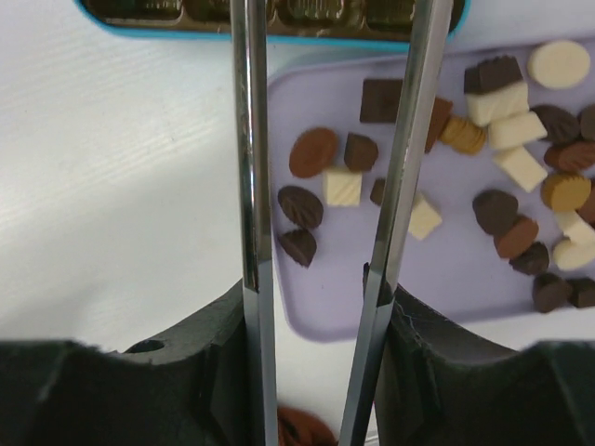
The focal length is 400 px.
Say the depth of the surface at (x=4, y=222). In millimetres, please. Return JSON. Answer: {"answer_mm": 293}
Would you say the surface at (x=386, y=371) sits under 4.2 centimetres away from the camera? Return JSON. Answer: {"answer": false}
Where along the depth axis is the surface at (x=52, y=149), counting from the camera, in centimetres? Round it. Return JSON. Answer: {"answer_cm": 27}
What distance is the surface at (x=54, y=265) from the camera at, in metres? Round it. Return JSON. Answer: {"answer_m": 0.31}
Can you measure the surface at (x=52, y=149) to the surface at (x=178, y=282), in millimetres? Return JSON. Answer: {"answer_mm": 126}
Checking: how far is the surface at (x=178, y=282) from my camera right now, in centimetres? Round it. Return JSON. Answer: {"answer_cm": 32}
